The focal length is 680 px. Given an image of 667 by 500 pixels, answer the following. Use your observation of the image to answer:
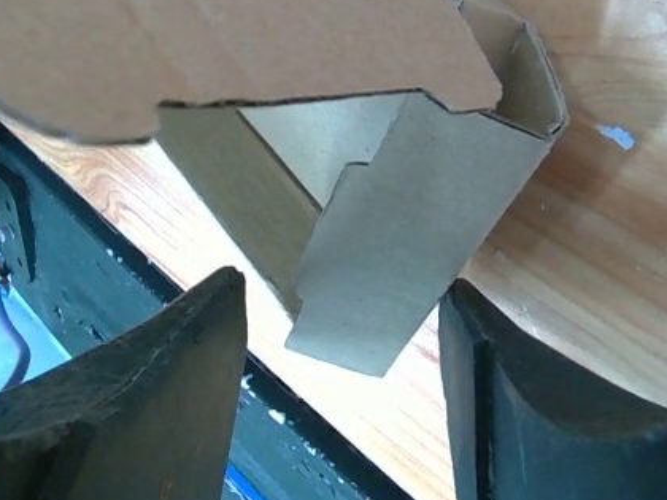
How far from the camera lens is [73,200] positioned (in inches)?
13.58

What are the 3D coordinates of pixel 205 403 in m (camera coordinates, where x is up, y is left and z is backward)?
(-0.025, 0.021, -0.115)

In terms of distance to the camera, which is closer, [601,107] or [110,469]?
[110,469]

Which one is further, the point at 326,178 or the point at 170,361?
the point at 326,178

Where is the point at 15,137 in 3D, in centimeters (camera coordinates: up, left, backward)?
(6.2, 17.2, -37.4)

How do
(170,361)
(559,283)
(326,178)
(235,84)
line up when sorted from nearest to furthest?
(235,84)
(170,361)
(559,283)
(326,178)

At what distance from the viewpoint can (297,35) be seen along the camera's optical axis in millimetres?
71

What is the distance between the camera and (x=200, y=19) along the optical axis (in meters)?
0.062

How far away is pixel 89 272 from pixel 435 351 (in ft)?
0.754

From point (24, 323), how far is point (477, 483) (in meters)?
0.445

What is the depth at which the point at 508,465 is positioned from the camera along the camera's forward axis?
0.237 ft

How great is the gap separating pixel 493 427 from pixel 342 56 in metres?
0.046

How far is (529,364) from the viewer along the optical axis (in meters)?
0.090

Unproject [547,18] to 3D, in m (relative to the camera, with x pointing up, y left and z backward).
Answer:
(0.042, -0.039, -0.119)

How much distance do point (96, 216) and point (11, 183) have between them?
0.231ft

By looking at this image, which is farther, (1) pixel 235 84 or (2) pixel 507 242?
(2) pixel 507 242

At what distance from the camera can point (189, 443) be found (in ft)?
0.351

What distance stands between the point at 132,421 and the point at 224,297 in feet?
0.157

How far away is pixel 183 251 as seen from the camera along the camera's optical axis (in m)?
0.266

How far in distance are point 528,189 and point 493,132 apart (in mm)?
34

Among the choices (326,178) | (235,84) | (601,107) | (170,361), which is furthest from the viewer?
(326,178)

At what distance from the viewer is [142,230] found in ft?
0.942

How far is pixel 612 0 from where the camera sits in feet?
0.357
